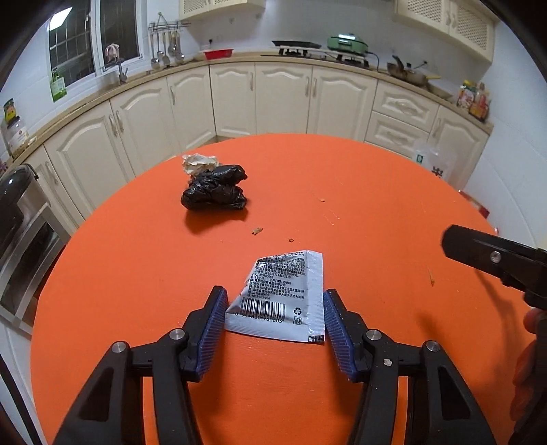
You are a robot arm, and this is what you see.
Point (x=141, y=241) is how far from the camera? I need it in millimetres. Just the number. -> 164
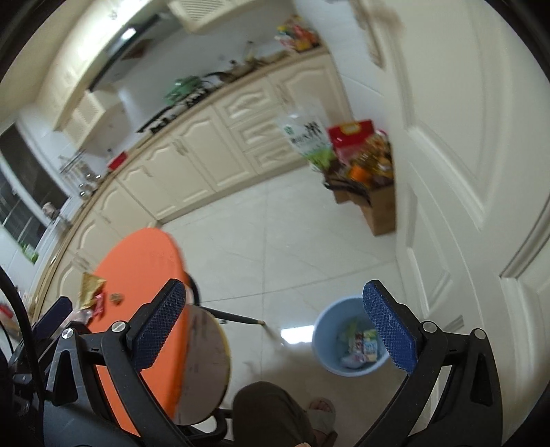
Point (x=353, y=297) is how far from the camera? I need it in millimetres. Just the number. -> 553
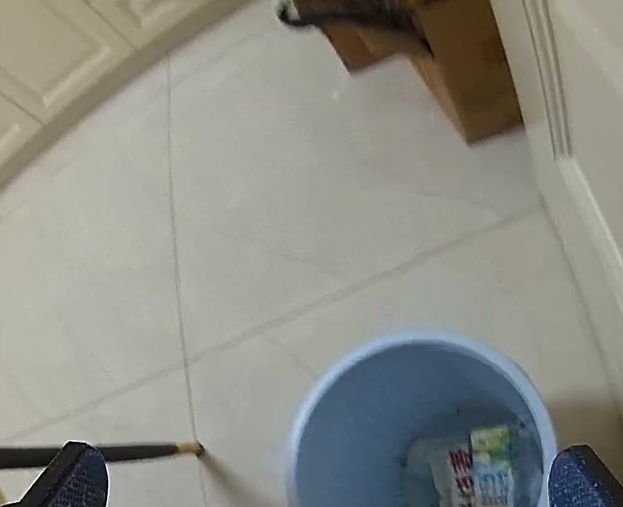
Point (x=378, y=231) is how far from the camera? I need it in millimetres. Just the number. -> 824
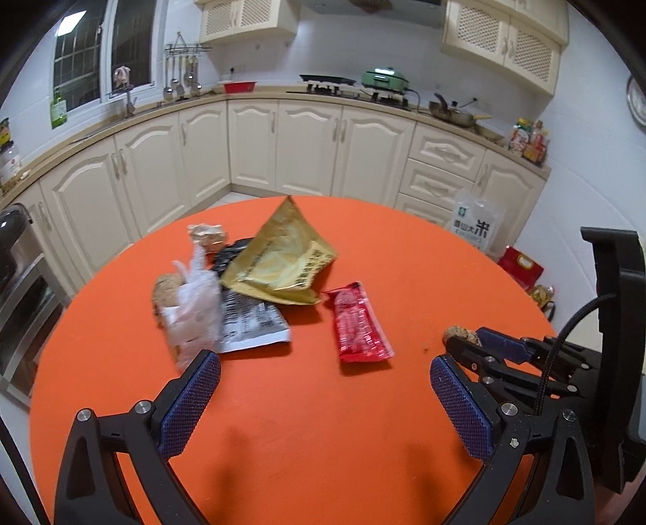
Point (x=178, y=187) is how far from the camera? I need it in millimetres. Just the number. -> 1230
